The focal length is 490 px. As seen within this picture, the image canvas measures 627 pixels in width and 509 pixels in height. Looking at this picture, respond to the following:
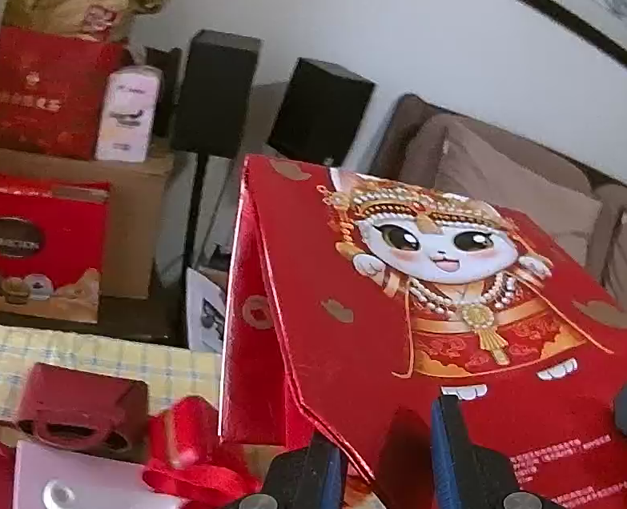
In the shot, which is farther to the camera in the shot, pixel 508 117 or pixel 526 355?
pixel 508 117

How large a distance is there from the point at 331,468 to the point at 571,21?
152.1 cm

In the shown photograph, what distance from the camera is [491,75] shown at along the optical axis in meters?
1.248

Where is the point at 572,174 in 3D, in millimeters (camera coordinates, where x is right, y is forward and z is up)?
(736, 1272, 243)

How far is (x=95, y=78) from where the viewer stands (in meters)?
0.742

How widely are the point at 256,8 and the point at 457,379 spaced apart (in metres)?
1.146

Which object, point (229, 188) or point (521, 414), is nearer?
point (521, 414)

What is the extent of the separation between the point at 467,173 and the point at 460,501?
1.097m

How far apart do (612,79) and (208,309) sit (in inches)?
54.01

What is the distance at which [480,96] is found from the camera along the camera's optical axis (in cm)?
127.2

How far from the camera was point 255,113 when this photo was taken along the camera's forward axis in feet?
3.927

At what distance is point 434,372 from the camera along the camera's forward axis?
0.128 metres

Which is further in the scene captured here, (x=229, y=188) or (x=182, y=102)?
(x=229, y=188)

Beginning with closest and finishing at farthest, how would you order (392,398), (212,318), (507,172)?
(392,398) < (212,318) < (507,172)

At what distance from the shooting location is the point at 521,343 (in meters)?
0.144

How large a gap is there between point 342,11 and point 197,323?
0.806m

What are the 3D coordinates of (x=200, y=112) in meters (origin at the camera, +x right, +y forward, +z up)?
(-0.220, 0.904, 0.270)

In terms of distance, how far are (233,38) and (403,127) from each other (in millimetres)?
524

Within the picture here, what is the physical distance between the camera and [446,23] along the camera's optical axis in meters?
1.164

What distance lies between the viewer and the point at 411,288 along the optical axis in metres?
0.156

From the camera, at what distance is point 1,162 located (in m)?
0.715

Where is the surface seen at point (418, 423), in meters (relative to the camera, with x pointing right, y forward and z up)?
(0.025, 0.115, -0.042)

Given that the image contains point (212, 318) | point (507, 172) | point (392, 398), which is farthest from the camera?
point (507, 172)
